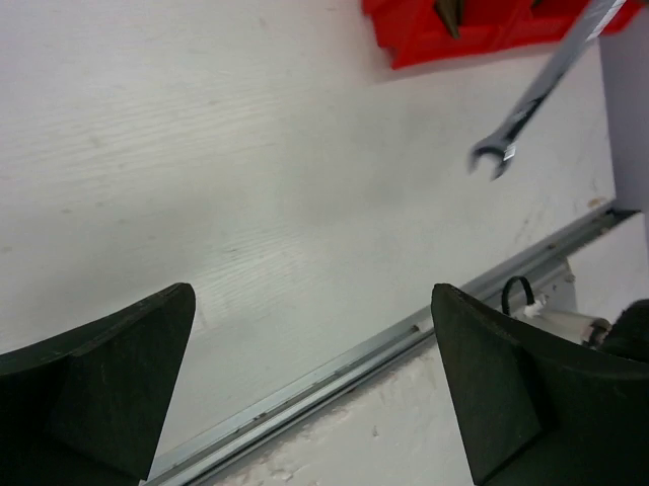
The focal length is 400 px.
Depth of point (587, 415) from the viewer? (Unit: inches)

2.4 inches.

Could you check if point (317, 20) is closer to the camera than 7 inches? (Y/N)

N.

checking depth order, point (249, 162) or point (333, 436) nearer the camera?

Point (249, 162).

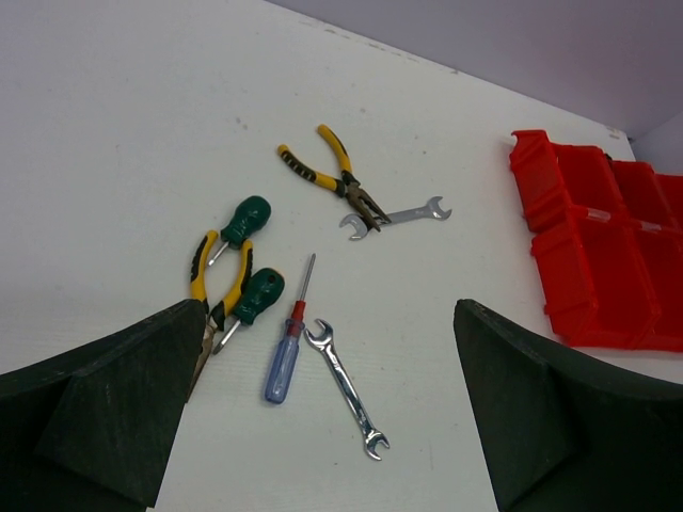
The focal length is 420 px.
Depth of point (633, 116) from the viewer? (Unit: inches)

32.9 inches.

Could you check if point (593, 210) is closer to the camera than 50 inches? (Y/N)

Y.

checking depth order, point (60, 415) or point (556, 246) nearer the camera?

Point (60, 415).

